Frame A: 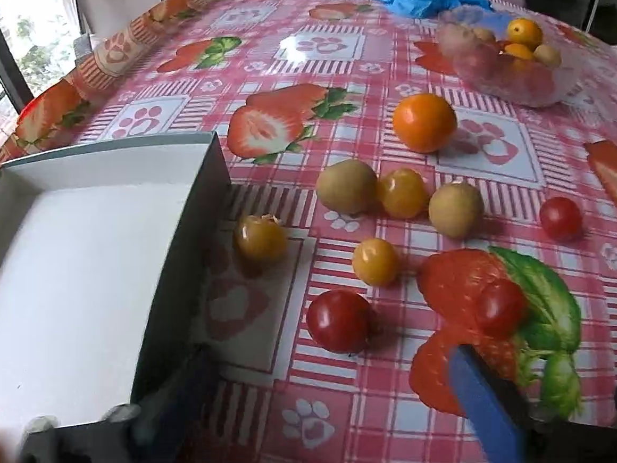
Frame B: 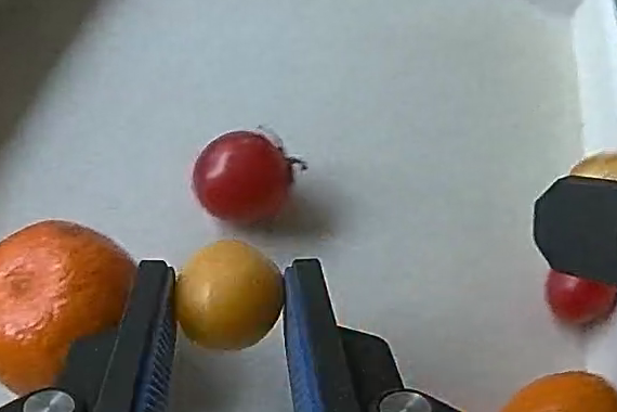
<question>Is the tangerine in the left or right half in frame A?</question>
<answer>right</answer>
